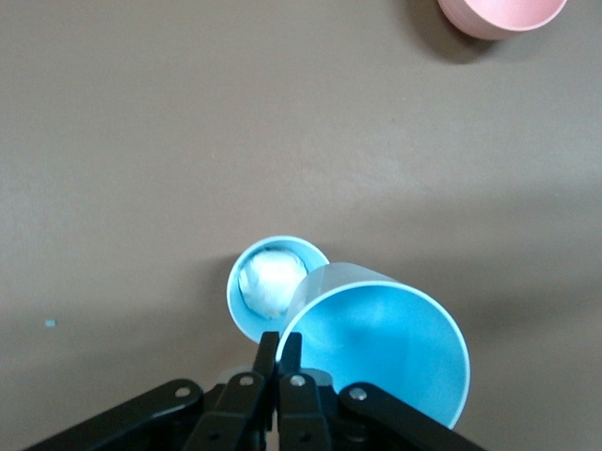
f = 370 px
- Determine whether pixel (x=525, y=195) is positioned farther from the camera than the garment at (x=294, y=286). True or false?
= no garment in view
- Locate a blue cup with one point.
= (x=386, y=342)
